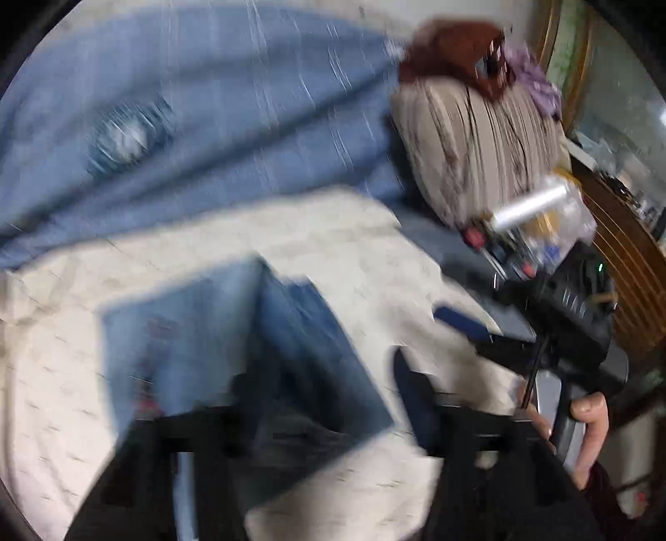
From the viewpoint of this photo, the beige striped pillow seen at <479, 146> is three hundred sixty-six millimetres away.
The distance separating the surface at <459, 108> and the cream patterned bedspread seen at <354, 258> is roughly three hundred forty millimetres.
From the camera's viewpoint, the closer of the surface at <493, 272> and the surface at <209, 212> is the surface at <209, 212>.
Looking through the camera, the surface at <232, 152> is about three hundred twenty-seven millimetres away.
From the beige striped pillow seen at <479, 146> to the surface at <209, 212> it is four hundred ninety-one millimetres.
